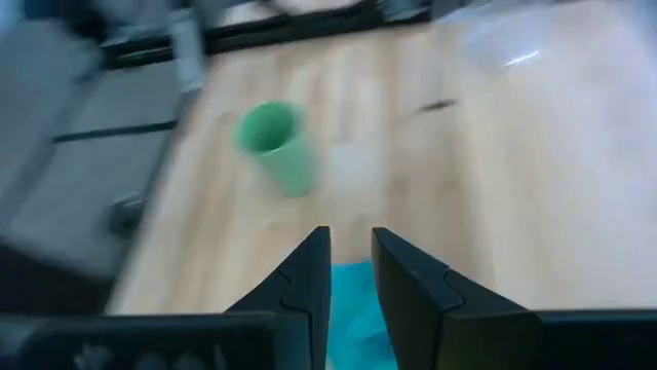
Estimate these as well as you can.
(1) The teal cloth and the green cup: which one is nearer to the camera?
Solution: The teal cloth.
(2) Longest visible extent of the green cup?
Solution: About 12.6 cm.
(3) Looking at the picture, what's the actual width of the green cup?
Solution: About 6.4 cm.
